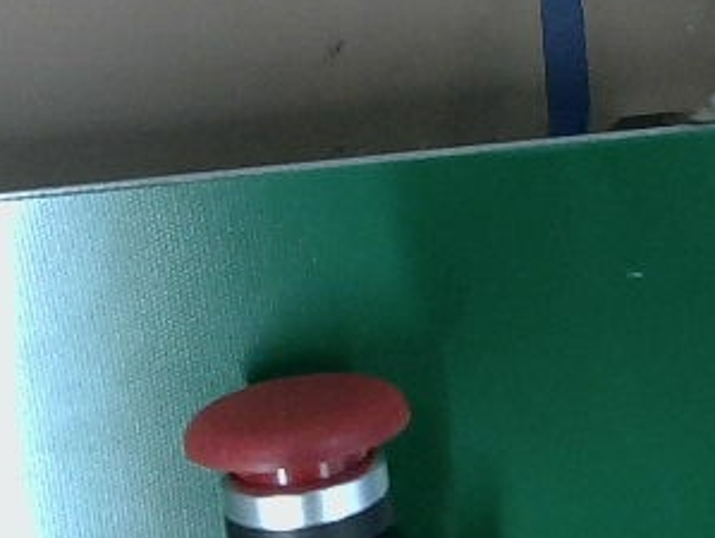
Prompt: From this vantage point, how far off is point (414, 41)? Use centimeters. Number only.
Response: 26.9

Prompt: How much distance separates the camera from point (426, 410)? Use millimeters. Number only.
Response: 209

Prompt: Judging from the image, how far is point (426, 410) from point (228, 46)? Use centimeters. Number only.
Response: 11.2

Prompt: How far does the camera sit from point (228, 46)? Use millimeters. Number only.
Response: 273

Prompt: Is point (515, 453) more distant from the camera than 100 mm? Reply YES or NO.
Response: YES

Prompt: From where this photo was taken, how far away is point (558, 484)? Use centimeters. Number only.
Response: 20.8

